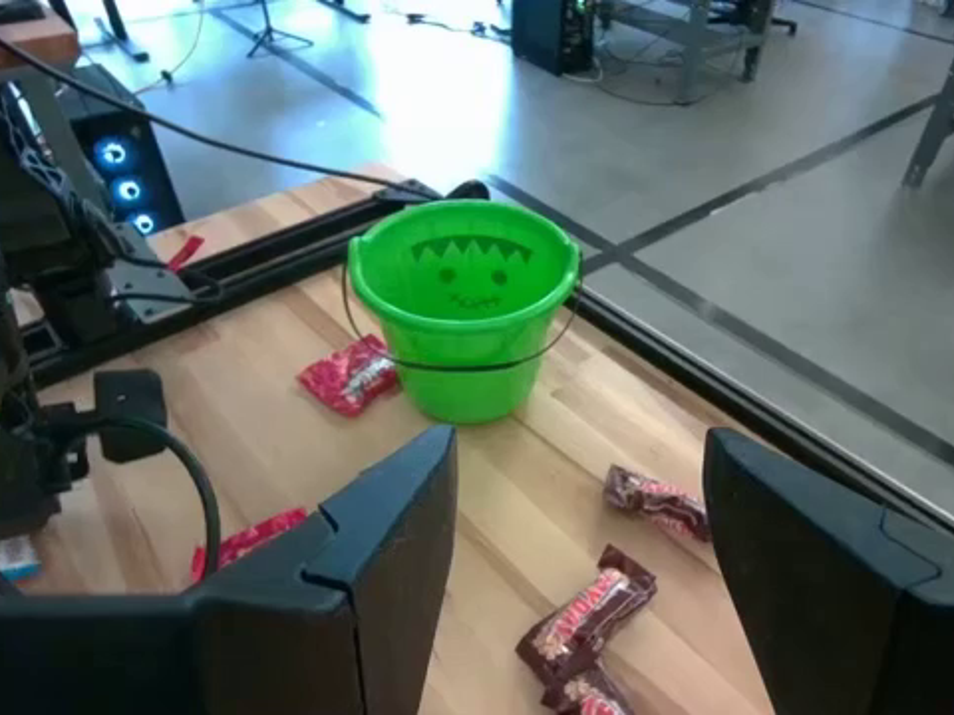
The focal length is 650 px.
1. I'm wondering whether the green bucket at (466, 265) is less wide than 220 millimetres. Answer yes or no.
Yes
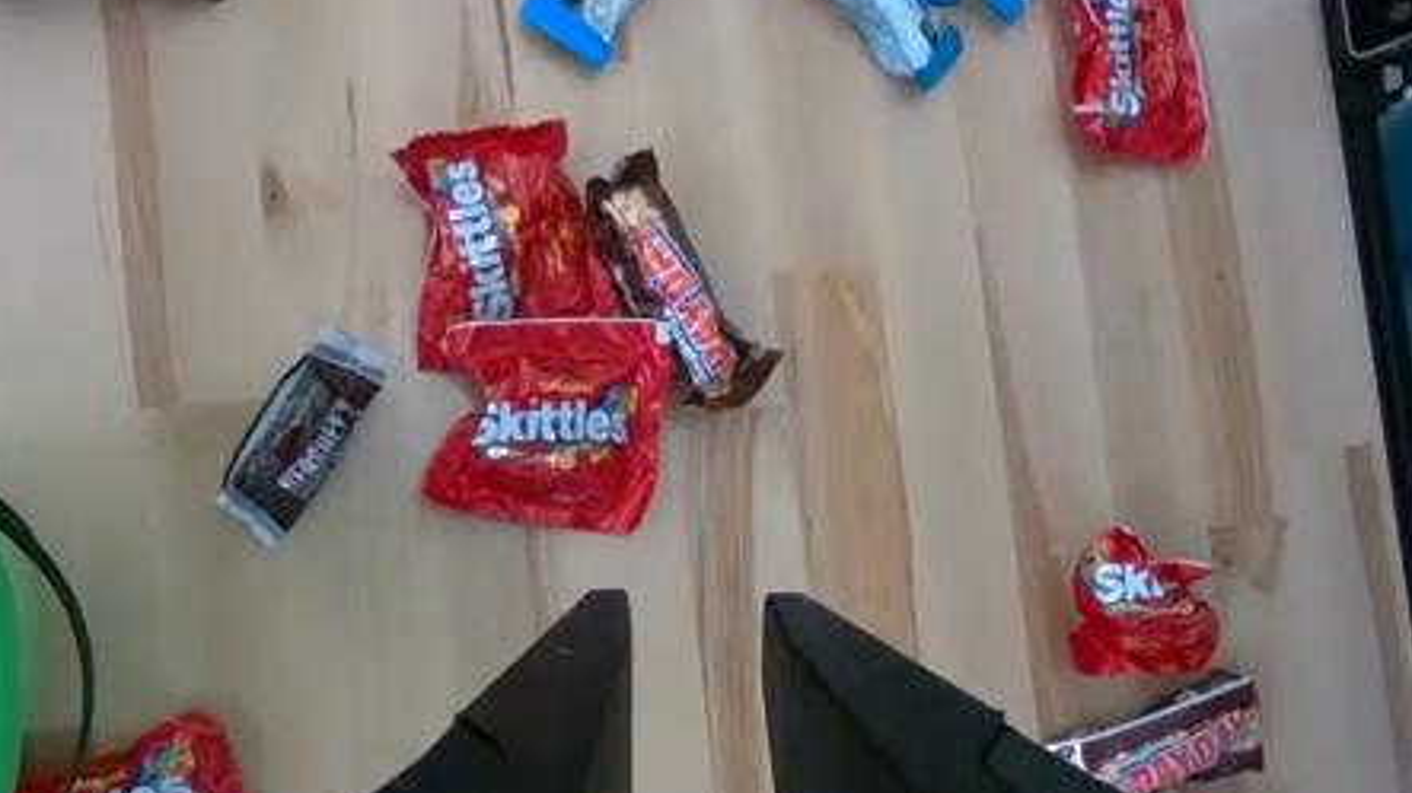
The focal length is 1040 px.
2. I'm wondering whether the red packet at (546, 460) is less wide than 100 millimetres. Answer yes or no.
Yes
